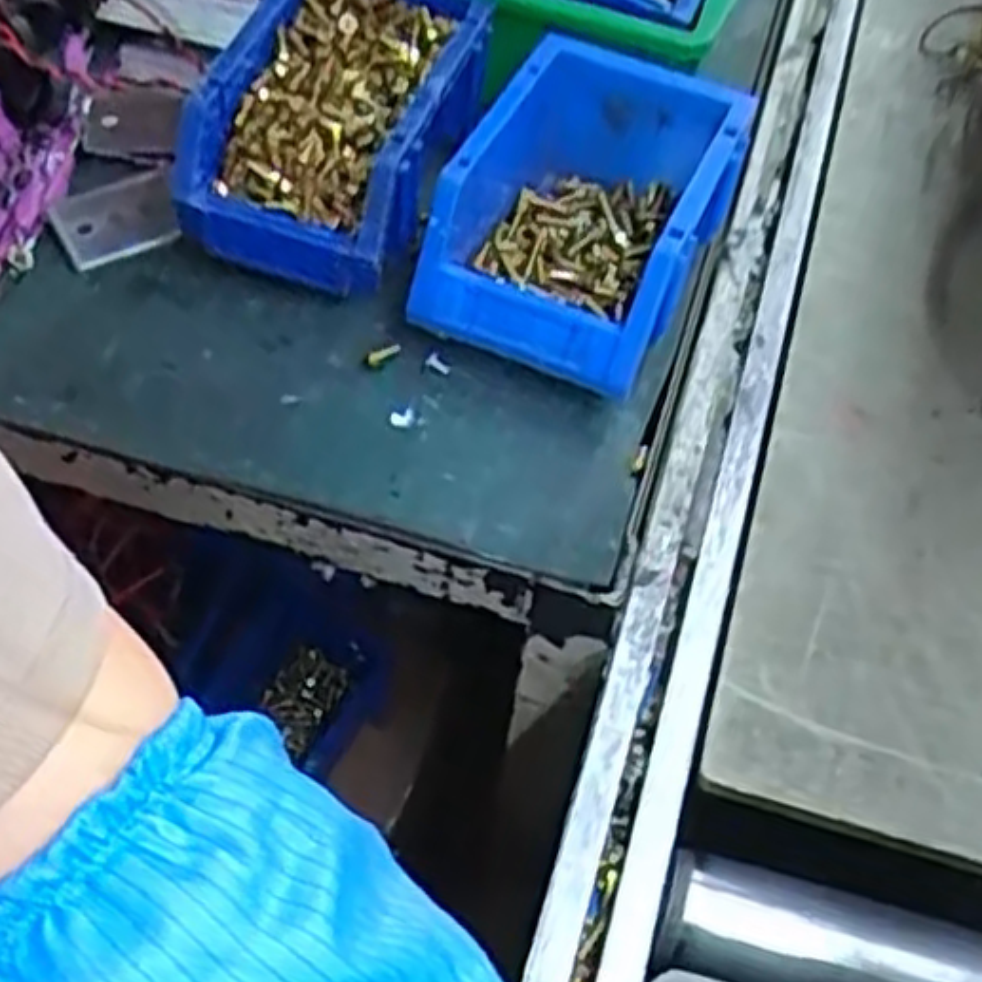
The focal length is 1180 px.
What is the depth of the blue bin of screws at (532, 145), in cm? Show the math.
Edges: (639, 58), (527, 367)
Actual span ≈ 15.3 cm
Span in the image = sqrt((639 - 527)^2 + (367 - 58)^2) = 329 px
Distance = focal length * actual span / span in the image = 1180 * 15.3 / 329 = 54.9 cm
